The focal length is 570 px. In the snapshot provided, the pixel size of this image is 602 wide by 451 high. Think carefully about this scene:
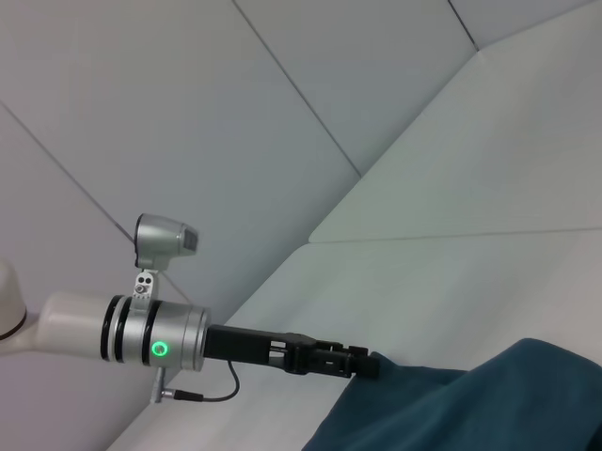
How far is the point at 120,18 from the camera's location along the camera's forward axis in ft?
2.94

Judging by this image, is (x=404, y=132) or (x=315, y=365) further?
(x=404, y=132)

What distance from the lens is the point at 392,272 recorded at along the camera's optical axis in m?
0.69

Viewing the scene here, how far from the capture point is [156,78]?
923 mm

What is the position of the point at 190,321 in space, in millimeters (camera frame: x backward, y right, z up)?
(-535, -109, -88)

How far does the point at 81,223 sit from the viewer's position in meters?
0.88

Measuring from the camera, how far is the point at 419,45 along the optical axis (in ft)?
3.74

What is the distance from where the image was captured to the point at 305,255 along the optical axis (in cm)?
94.0

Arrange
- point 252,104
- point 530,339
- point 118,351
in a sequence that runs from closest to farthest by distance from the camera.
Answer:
point 530,339 < point 118,351 < point 252,104

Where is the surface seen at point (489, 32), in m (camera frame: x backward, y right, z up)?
(-1.172, 0.373, 0.400)

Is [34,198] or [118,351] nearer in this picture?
[118,351]

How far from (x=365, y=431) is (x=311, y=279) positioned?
38.0cm

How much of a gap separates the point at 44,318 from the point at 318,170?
620mm

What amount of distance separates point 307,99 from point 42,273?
529 mm

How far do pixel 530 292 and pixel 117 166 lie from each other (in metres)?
0.65

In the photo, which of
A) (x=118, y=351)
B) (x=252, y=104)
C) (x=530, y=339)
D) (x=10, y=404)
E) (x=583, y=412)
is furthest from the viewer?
(x=252, y=104)

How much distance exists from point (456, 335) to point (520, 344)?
4.07 inches

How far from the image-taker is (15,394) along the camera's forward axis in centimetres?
84.2

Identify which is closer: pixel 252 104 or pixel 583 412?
pixel 583 412

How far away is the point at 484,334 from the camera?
19.89 inches

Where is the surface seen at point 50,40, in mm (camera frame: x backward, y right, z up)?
(-856, -381, 279)

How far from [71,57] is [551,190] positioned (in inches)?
27.67

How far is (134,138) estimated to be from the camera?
0.91m
